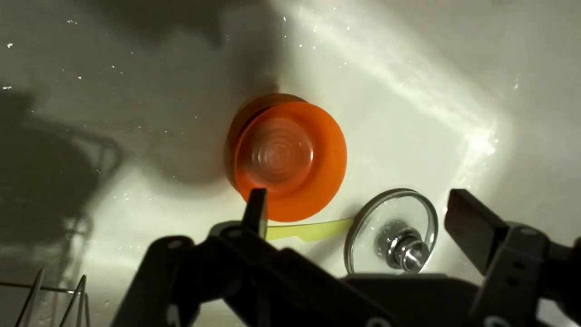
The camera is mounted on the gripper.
A string stretched from the orange bowl at (292, 158) to the surface at (279, 91) would measure 7.3 cm.
The straight-line distance between the surface at (466, 15) and the surface at (318, 40) is 15.9 cm.
In this photo, of the surface at (318, 40) and the surface at (10, 175), the one closer to the camera is the surface at (10, 175).
Looking through the camera, the surface at (273, 173) is about 35.3 cm away.
Along the camera's viewing axis, the orange bowl at (292, 158) is 35.9 cm out.
The surface at (273, 173) lies at a distance from the surface at (533, 94) of about 32.7 cm.
In the real scene, the surface at (431, 80) and the surface at (10, 175) are separated by 42.3 cm, point to point.
